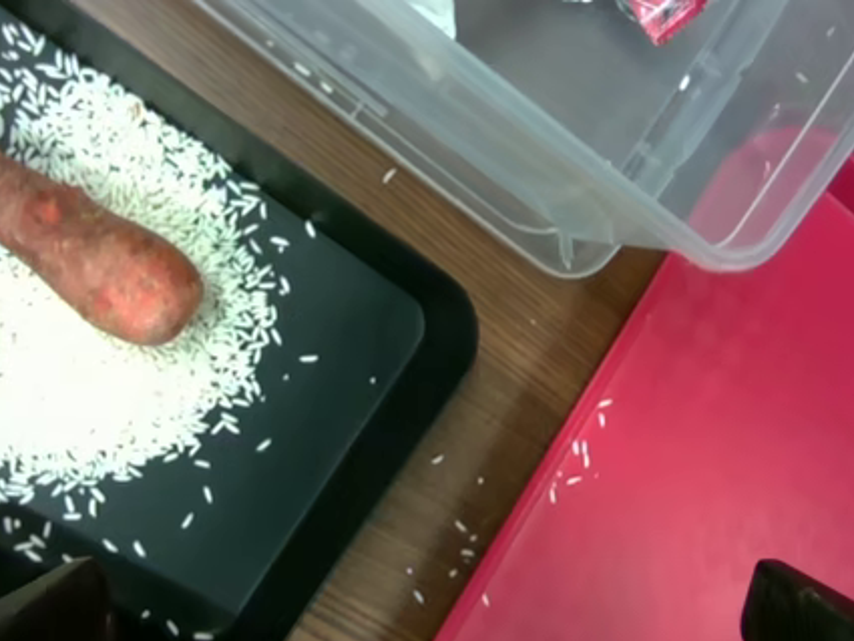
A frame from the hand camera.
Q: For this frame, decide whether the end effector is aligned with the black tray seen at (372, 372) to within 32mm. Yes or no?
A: No
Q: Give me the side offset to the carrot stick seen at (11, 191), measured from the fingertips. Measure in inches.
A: Left 5.1in
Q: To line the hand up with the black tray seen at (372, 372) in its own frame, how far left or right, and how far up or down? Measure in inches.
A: Left 0.9in / down 1.8in
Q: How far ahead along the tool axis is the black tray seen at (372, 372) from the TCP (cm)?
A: Approximately 16.4cm
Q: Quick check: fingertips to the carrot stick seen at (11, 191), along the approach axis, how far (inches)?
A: Approximately 5.2in
